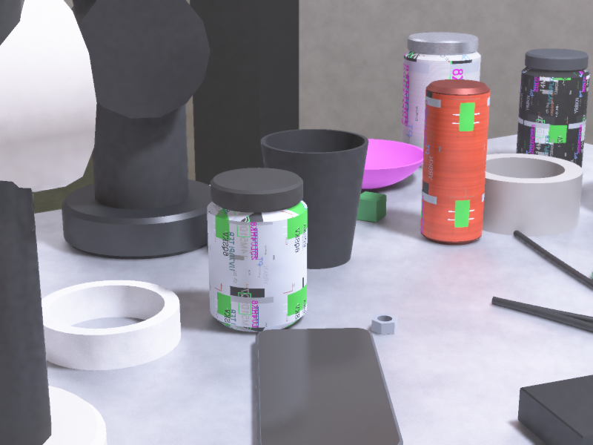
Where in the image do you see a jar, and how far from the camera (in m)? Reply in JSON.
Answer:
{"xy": [257, 248], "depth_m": 0.675}

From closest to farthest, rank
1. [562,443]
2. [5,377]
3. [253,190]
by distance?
[5,377]
[562,443]
[253,190]

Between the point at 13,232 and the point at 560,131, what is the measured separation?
27.63 inches

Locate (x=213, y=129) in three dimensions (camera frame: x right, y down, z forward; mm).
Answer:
(-210, -236, 2609)

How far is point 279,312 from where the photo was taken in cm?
69.3

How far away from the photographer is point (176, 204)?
0.867m

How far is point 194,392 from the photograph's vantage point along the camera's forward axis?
0.615 metres

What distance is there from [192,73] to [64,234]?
0.597ft

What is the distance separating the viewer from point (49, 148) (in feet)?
1.435

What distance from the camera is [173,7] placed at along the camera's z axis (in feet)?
2.607

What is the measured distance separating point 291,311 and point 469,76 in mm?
481

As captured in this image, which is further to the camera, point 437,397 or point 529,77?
point 529,77

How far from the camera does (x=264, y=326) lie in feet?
2.272

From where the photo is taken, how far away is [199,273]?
2.654ft

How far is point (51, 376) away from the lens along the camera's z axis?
0.636 metres

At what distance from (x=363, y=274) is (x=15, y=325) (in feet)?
1.280

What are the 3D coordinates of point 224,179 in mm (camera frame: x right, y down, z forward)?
(-48, -29, 694)

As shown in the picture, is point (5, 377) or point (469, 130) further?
point (469, 130)
